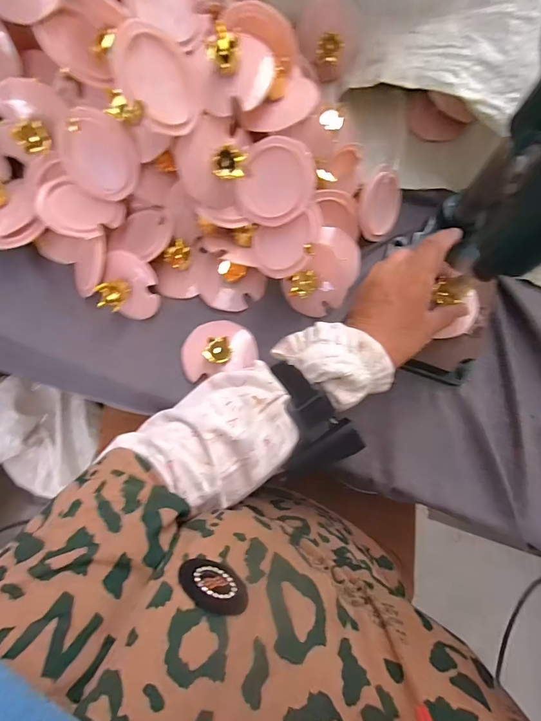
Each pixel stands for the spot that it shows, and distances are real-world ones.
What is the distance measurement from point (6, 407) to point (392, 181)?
2.076 feet

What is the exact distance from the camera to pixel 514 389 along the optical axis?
0.392m

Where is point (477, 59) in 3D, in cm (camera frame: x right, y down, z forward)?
(20.0, -29.0, 35.5)

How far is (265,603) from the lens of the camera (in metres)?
0.202

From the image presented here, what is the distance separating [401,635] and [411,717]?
4.7 centimetres

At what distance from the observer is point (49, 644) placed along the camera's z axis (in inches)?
6.22

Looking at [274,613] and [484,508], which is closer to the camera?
[274,613]

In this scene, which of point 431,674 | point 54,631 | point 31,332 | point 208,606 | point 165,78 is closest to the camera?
point 54,631

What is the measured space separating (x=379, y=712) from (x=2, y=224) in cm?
49.4

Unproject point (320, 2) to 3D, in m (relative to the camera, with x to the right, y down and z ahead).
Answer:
(0.056, -0.403, 0.415)

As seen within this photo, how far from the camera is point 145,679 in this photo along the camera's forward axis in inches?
5.94

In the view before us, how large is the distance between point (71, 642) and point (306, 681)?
11.4 centimetres

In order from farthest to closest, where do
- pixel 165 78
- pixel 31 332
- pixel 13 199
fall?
1. pixel 31 332
2. pixel 13 199
3. pixel 165 78

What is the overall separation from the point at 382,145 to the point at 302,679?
0.509 metres

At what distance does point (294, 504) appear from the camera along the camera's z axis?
42.0 cm

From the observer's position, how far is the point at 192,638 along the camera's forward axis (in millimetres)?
173

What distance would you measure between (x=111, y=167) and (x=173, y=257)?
0.097 metres

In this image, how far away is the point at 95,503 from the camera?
8.70 inches

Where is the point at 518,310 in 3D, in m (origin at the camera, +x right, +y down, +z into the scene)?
(0.276, -0.056, 0.410)

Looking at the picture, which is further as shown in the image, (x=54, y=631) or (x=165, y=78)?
(x=165, y=78)

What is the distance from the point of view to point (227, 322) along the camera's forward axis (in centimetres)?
39.3

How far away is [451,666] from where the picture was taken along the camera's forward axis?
0.748 ft

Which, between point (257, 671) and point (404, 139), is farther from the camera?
point (404, 139)
